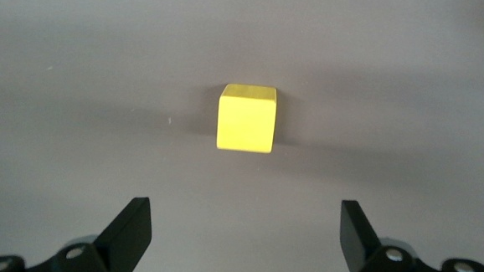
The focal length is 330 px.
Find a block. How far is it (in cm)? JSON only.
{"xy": [245, 117], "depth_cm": 28.4}
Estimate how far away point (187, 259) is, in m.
0.381
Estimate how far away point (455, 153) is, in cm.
34.0
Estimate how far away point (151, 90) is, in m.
0.330
